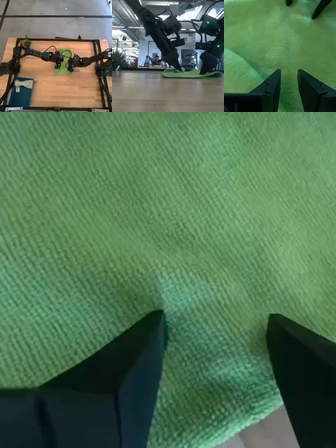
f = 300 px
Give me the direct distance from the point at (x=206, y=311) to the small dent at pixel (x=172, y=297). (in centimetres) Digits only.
1.3
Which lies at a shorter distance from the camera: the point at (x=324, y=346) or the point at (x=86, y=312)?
point at (x=324, y=346)
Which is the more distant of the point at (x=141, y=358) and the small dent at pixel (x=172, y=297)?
small dent at pixel (x=172, y=297)
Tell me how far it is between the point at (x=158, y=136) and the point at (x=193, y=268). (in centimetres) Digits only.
5.6
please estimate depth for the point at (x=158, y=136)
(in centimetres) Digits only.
12.1
